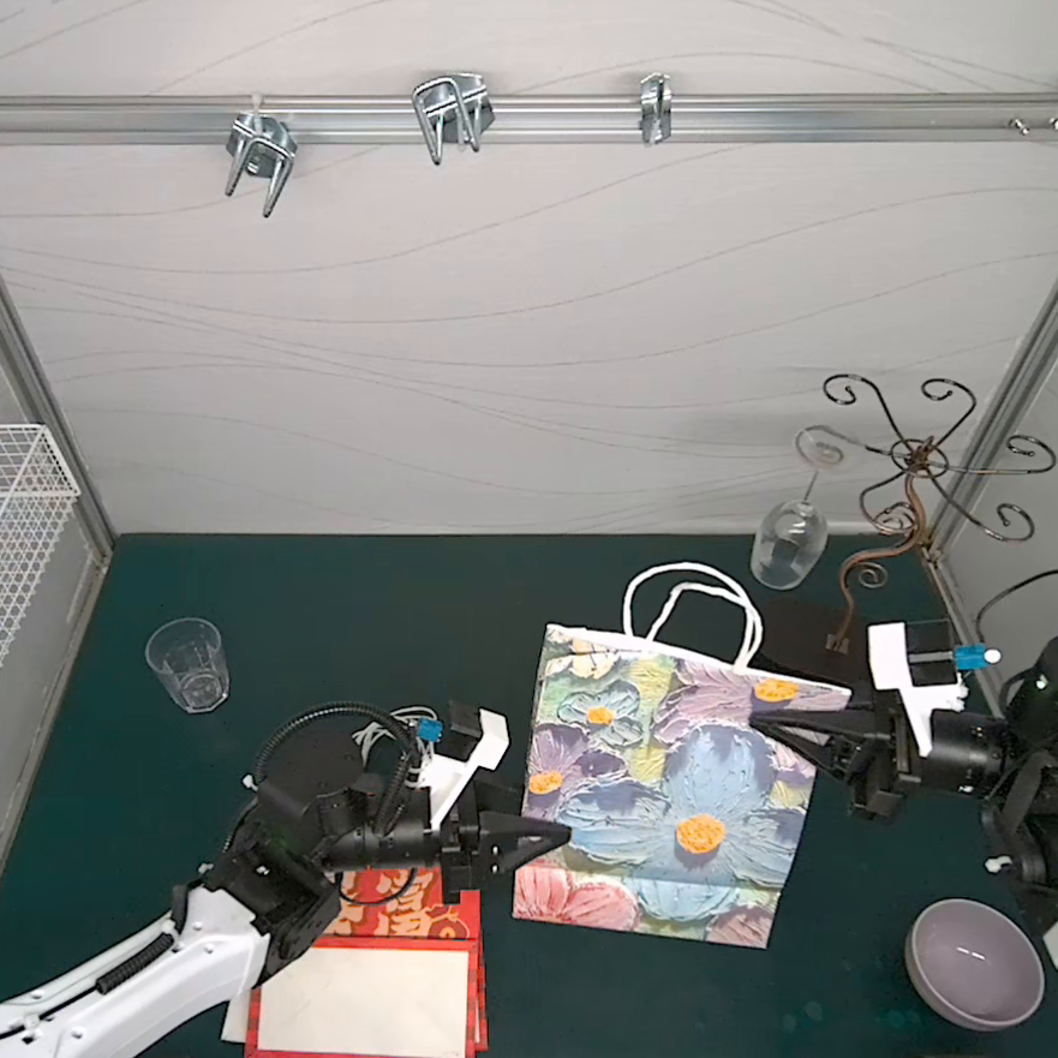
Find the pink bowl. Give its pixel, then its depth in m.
(969, 963), 0.846 m
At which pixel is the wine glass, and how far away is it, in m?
(790, 538), 0.954 m
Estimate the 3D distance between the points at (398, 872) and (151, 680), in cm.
50.4
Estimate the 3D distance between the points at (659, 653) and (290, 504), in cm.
76.9
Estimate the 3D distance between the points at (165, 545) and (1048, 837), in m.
1.094
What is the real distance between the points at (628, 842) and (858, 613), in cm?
52.8
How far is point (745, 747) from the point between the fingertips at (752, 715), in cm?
3.0
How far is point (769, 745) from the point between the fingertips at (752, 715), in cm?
3.1
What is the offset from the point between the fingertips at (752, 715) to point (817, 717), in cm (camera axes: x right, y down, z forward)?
3.5, -0.1, -2.8
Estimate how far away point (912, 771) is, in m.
0.556
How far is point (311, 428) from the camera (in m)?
1.137
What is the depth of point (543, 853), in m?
0.677
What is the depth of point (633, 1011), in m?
0.831
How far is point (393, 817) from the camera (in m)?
0.639
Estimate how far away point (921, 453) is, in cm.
86.5
